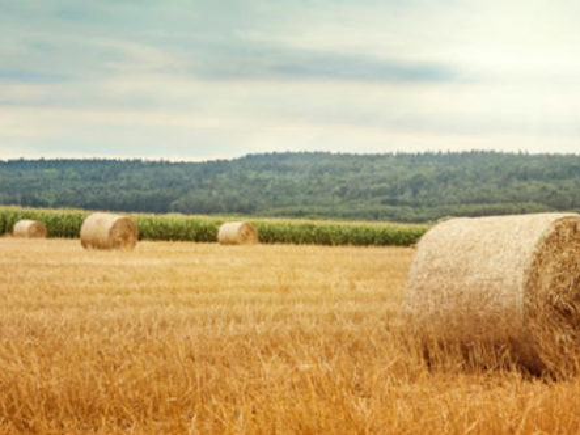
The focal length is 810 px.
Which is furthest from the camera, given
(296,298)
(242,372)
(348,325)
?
(296,298)

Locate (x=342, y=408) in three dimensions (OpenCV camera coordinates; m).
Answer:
(0.32, 1.16, 4.95)

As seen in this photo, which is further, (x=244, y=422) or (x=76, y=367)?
(x=76, y=367)

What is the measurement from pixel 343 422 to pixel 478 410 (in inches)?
42.5

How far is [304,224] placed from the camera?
48813 millimetres

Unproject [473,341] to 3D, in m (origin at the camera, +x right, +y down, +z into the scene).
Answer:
(1.86, 1.26, 8.39)

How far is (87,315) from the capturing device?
1007 cm

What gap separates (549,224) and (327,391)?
4315 mm

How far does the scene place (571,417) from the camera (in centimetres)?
523

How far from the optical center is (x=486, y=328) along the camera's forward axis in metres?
8.27

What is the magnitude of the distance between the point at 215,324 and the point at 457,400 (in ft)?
15.4

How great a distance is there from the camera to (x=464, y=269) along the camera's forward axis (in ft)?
28.7

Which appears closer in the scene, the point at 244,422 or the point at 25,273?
the point at 244,422

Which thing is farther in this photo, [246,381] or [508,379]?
[508,379]

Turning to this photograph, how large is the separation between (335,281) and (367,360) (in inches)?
343

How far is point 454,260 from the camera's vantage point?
883 cm

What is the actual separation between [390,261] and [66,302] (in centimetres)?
1643

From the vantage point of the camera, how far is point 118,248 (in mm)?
26276

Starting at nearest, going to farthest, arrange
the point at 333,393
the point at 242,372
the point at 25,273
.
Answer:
the point at 333,393
the point at 242,372
the point at 25,273

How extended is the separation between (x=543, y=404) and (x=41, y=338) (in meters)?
5.00

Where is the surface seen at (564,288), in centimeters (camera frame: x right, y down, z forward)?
(285, 74, 864)

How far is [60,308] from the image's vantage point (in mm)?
10902

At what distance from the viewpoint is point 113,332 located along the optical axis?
9072 millimetres
